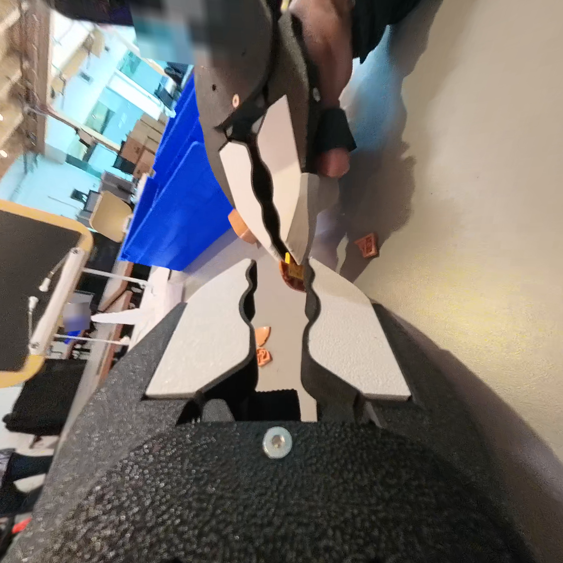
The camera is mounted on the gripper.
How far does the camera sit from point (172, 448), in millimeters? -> ~48 mm
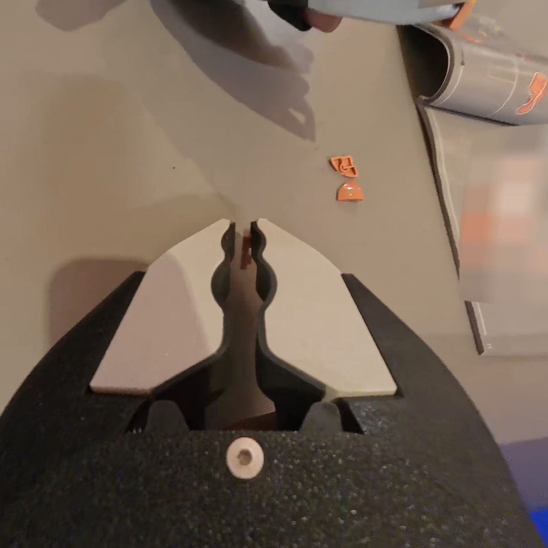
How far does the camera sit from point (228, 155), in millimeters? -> ~181 mm
